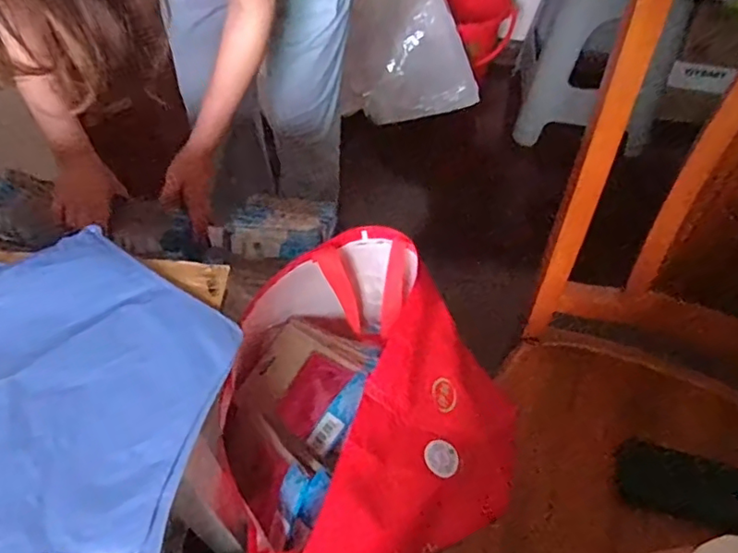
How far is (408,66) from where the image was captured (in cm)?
154.9

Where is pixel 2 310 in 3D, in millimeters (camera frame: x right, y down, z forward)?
(-259, 24, 419)

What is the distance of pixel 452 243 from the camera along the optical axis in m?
1.695

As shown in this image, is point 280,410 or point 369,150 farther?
point 369,150

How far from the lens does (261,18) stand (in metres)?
0.742

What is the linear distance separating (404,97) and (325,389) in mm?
1095

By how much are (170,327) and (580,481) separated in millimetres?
541

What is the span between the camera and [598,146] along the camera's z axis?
597 millimetres

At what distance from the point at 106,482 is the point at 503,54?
163.7 centimetres

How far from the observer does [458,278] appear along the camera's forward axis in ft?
5.678

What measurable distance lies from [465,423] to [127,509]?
419mm

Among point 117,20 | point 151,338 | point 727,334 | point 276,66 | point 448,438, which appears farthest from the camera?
point 276,66

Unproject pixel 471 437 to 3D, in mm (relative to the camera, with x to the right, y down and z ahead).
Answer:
(119, 187, 671)

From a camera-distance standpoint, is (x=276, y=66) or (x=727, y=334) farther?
(x=276, y=66)

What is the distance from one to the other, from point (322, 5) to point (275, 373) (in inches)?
22.60

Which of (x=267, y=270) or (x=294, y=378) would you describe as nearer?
(x=294, y=378)

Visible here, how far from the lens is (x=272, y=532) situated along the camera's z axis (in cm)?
60.4

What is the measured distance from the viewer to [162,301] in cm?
42.8

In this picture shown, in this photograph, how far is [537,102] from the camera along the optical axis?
65.99 inches

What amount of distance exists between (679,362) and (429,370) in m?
0.377

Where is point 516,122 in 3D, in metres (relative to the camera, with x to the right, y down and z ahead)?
(0.449, -0.468, 1.752)

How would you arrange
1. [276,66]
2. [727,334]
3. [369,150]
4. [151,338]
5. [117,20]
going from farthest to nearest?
[369,150] > [276,66] > [727,334] > [117,20] > [151,338]

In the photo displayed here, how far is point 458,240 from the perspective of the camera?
1.684 meters
